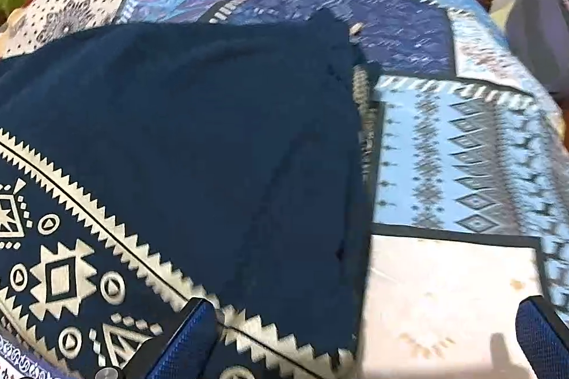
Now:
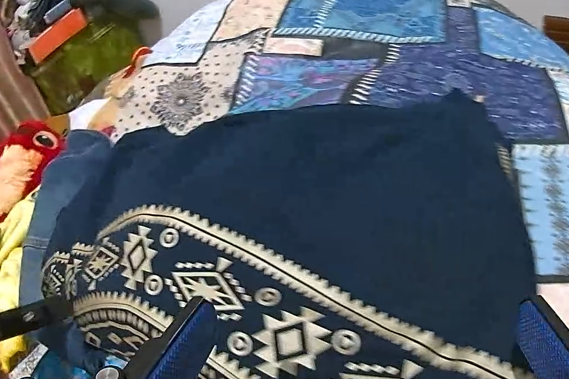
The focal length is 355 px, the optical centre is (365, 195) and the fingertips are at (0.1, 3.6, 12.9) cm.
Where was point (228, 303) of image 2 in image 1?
[13, 229]
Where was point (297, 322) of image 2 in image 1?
[68, 256]
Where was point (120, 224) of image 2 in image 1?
out of view
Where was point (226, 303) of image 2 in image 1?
[11, 229]
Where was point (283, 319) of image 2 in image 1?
[56, 252]
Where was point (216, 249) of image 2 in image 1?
[16, 169]
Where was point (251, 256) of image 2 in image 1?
[43, 177]
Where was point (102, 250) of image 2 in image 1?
out of view
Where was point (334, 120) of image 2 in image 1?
[175, 34]
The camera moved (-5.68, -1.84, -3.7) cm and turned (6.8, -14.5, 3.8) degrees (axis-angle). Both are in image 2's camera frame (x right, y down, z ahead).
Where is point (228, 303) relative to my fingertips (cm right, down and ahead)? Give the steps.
Same point in image 1: (13, 229)
Lens distortion: too large to triangulate
Estimated depth ≈ 16.8 cm
Right of the camera ≈ -7.0 cm
Down from the camera ≈ 5.6 cm
Offset = (right, down, depth) - fingertips = (-7.0, 5.6, 16.8) - (0.1, 3.6, 12.9) = (-7.1, 2.0, 3.9) cm
Between the fingers? no
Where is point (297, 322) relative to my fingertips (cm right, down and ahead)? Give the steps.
Same point in image 1: (68, 256)
Lens distortion: too large to triangulate
Estimated depth ≈ 16.2 cm
Right of the camera ≈ -3.3 cm
Down from the camera ≈ 6.1 cm
Offset = (right, down, depth) - fingertips = (-3.3, 6.1, 16.2) - (0.1, 3.6, 12.9) = (-3.4, 2.5, 3.3) cm
Between the fingers? no
